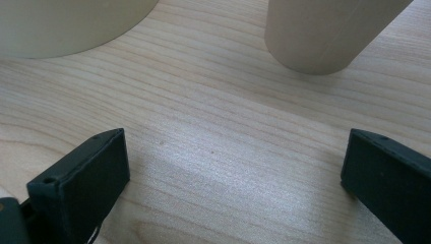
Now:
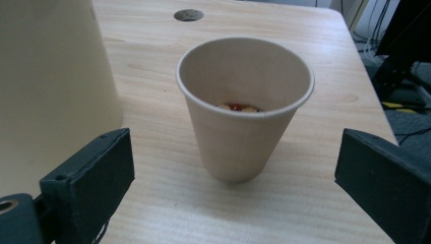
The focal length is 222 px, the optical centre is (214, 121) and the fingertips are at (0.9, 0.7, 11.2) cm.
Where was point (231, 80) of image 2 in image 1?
out of view
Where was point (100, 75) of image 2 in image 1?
out of view
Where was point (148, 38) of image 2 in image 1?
out of view
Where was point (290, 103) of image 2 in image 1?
out of view
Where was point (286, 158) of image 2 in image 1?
[384, 55]
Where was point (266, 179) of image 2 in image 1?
[353, 76]
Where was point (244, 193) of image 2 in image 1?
[320, 88]
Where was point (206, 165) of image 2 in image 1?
[272, 50]
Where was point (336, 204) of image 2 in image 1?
out of view
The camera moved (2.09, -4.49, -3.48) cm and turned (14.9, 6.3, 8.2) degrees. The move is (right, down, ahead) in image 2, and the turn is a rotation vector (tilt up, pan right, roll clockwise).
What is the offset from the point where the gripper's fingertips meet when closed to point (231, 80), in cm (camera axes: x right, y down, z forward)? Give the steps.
Match in image 1: out of view, so can't triangulate
Estimated depth ≈ 16.9 cm
Right of the camera = (x - centre x) × depth / focal length = (231 - 214) × 16.9 / 222 = 1.3 cm
Down from the camera = (y - centre y) × depth / focal length = (80 - 121) × 16.9 / 222 = -3.1 cm
Offset = (right, down, depth) - fingertips = (1.3, -3.1, 16.9) - (0.9, 0.7, 11.2) = (0.4, -3.8, 5.7) cm
Would the fingertips close on that exact spot? no
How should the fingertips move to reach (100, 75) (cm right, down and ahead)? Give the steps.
Match in image 1: out of view, so can't triangulate
Estimated depth ≈ 16.3 cm
Right of the camera = (x - centre x) × depth / focal length = (100 - 214) × 16.3 / 222 = -8.4 cm
Down from the camera = (y - centre y) × depth / focal length = (75 - 121) × 16.3 / 222 = -3.4 cm
Offset = (right, down, depth) - fingertips = (-8.4, -3.4, 16.3) - (0.9, 0.7, 11.2) = (-9.3, -4.1, 5.1) cm
Would the fingertips close on that exact spot? no
